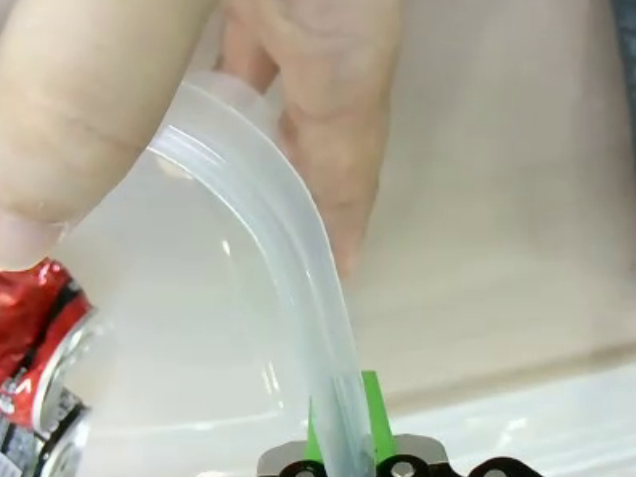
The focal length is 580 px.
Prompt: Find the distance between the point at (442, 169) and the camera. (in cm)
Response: Looks like 33.8 cm.

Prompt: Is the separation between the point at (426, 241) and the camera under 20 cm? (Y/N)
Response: N.

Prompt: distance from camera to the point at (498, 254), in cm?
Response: The camera is 36.3 cm from the point at (498, 254).

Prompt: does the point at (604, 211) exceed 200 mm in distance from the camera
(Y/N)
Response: Y.

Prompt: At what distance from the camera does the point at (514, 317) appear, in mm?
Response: Roughly 384 mm from the viewpoint.

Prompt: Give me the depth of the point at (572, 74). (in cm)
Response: Approximately 31.0 cm.

